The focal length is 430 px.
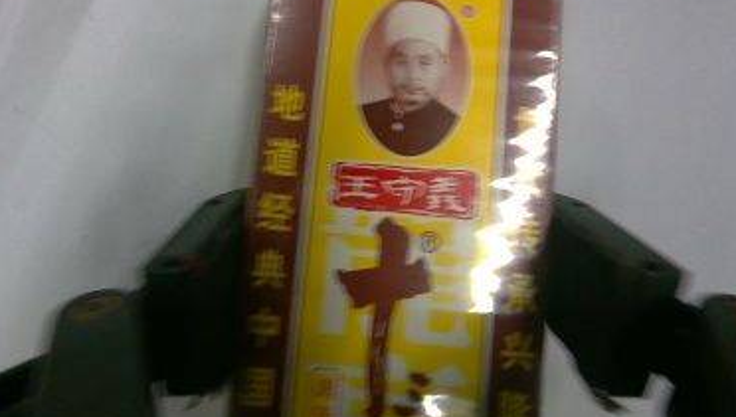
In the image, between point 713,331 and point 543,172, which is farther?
point 543,172

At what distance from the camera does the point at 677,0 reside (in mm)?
113

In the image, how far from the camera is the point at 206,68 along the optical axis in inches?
4.23

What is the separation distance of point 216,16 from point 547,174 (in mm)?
89

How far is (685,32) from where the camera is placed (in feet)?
0.369

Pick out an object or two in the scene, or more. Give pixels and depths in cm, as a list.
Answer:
- box [396, 214]: 8.1 cm

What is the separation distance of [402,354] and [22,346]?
93 millimetres

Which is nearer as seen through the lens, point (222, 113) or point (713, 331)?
point (713, 331)

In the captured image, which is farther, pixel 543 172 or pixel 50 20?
pixel 50 20

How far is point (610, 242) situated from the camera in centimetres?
7.0

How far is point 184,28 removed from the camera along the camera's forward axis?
10.8cm

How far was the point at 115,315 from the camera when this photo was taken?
0.057 meters

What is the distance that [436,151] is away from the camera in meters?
0.083

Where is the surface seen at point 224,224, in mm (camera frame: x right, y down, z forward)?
(-26, 3, 77)

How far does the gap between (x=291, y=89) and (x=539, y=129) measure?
4.8cm

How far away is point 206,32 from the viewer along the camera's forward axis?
10.8 centimetres

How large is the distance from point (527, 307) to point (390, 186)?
3.4 cm

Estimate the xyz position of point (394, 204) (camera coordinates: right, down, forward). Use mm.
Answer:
(5, -1, 82)
